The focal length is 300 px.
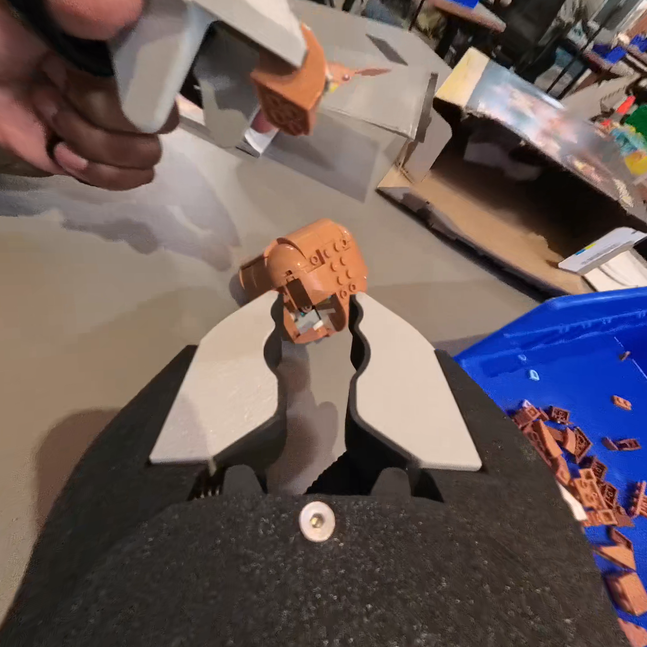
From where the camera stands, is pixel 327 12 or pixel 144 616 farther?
pixel 327 12

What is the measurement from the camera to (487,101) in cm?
32.7

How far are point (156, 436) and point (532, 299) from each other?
14.10 inches

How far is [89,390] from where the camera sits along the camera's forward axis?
0.147 metres

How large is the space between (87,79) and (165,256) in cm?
9.5

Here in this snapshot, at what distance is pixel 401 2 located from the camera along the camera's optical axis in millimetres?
4014

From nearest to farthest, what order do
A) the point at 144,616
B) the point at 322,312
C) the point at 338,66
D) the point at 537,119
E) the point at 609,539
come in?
the point at 144,616, the point at 322,312, the point at 609,539, the point at 338,66, the point at 537,119

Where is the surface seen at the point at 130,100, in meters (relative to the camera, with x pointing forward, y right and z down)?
(0.105, -0.071, -0.082)

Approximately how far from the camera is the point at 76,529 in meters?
0.052

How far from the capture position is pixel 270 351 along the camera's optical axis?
0.098m

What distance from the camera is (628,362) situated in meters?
0.310

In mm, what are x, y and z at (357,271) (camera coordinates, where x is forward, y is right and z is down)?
(171, 19, -30)

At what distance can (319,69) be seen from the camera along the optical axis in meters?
0.095

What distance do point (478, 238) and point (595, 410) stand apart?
0.191 meters

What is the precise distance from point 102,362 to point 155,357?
0.025 meters

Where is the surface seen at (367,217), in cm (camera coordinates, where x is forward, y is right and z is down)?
(28.8, 4.2, -10.4)

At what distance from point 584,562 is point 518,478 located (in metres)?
0.014

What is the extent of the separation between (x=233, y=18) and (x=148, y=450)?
0.118 meters

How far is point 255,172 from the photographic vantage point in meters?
0.264

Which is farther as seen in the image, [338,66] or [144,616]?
[338,66]

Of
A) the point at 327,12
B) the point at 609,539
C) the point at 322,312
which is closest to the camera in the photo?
the point at 322,312

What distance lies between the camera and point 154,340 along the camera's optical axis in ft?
0.551
